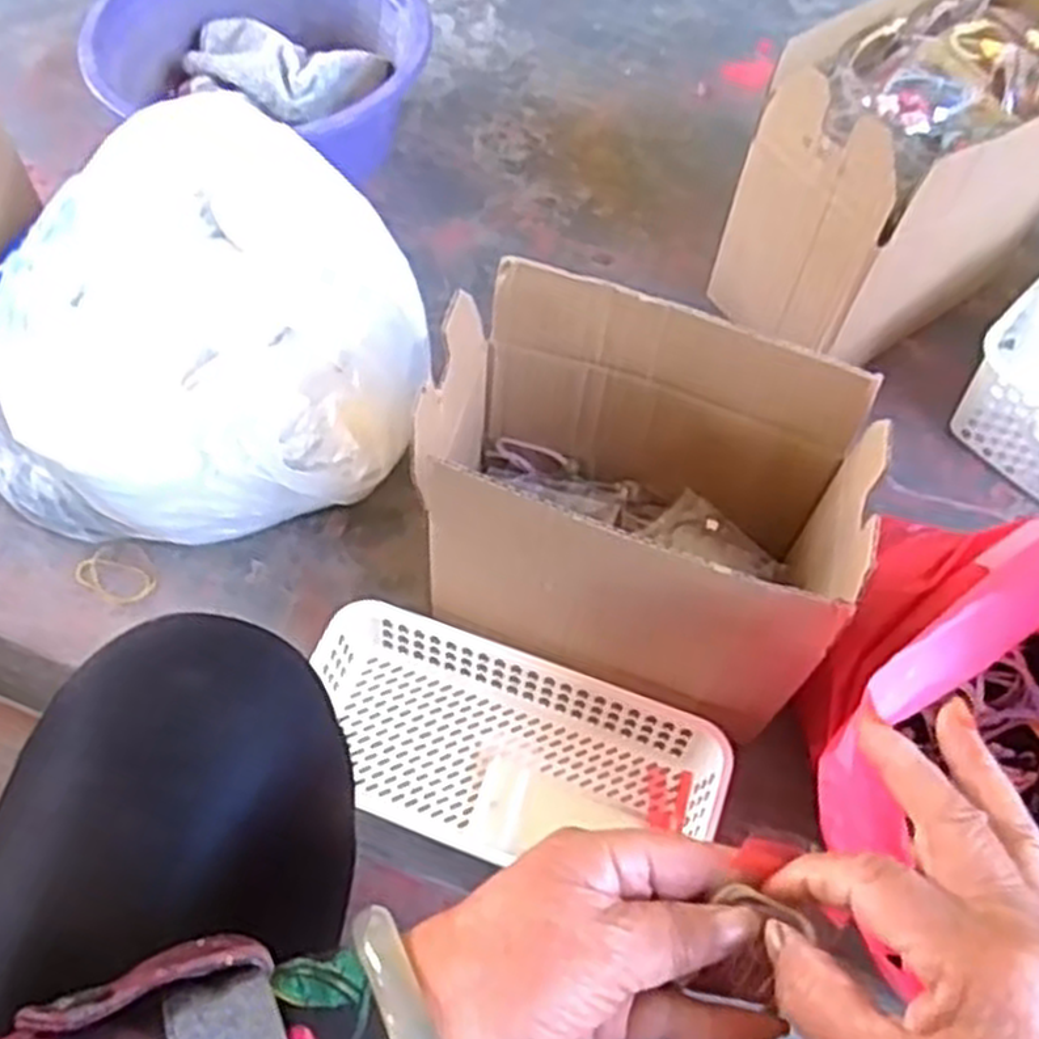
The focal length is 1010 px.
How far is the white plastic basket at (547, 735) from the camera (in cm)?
64.3
